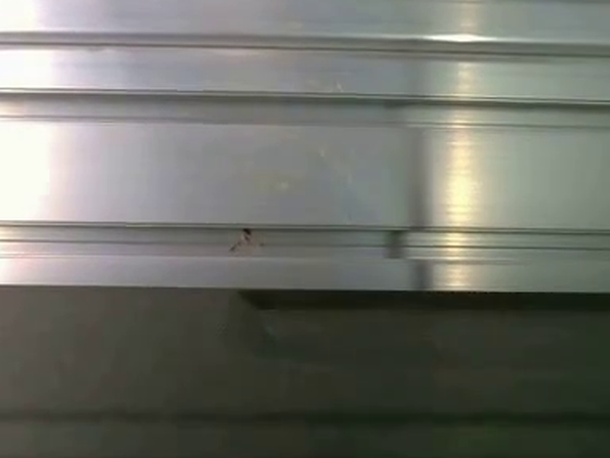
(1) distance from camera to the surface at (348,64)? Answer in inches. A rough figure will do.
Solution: 8
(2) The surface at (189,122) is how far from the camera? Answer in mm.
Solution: 192
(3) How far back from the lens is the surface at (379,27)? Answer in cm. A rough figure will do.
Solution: 20
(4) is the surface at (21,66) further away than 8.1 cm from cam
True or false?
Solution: True
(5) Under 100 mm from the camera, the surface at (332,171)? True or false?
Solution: False
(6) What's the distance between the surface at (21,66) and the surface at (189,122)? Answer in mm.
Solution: 53
